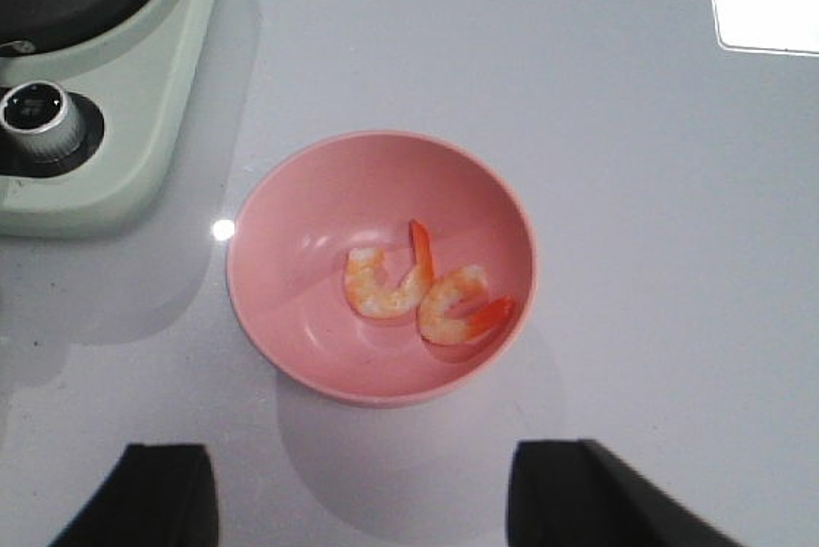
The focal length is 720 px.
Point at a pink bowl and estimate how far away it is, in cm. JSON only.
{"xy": [352, 192], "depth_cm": 35.5}
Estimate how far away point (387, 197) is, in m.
0.360
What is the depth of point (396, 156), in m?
0.345
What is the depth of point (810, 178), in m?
0.392
